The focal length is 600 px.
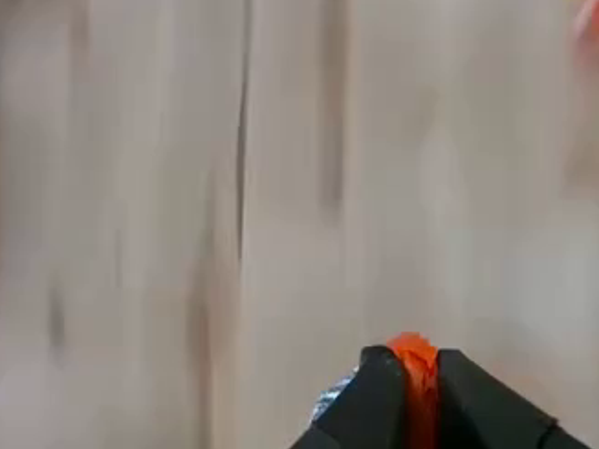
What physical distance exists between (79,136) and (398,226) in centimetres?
15.0

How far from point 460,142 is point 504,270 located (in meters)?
0.055

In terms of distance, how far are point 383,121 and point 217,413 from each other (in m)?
0.139

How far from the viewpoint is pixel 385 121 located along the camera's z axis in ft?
0.818

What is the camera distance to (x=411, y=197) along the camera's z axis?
241mm

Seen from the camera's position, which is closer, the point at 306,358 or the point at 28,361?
the point at 306,358

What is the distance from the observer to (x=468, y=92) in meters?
0.243

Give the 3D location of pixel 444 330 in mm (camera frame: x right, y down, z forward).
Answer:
(57, 42, 227)

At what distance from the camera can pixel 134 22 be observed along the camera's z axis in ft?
0.939

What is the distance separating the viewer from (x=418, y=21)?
25.4 cm

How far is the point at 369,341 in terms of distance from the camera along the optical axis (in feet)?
0.766

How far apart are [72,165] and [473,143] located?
17.7cm

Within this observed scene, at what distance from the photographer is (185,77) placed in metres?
0.275

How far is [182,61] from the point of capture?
0.277 m

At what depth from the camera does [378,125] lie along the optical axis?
9.83 inches

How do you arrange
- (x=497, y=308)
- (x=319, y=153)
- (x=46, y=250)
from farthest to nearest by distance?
1. (x=46, y=250)
2. (x=319, y=153)
3. (x=497, y=308)

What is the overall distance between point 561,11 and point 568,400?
157 mm

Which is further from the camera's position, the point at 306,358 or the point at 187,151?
the point at 187,151

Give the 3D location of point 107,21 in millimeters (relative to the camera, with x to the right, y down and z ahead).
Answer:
(-87, -92, 290)

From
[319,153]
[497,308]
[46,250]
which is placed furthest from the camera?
[46,250]

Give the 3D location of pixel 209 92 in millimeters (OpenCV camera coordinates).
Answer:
(-38, -57, 271)

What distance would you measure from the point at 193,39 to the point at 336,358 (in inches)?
6.09

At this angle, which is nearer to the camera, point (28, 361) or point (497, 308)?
point (497, 308)
